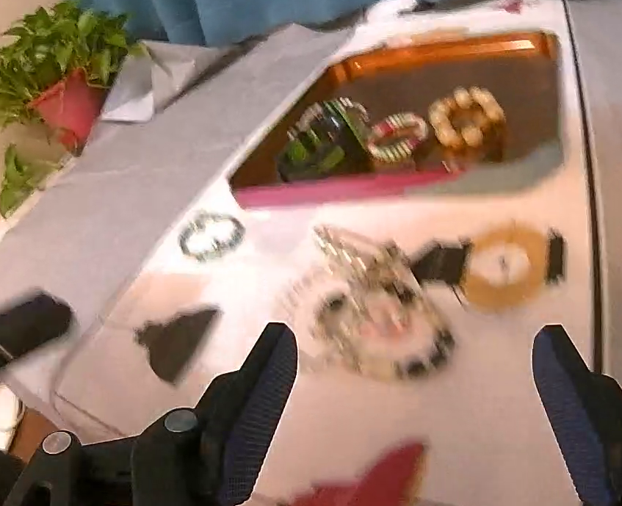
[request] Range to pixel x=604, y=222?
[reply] approximately 18.8 cm
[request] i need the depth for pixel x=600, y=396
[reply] approximately 7.2 cm
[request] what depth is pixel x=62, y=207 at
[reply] approximately 58.9 cm
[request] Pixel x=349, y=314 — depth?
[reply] approximately 22.1 cm
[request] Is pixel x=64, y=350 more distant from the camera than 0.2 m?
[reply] yes
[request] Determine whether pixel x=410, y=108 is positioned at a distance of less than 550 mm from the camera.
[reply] yes
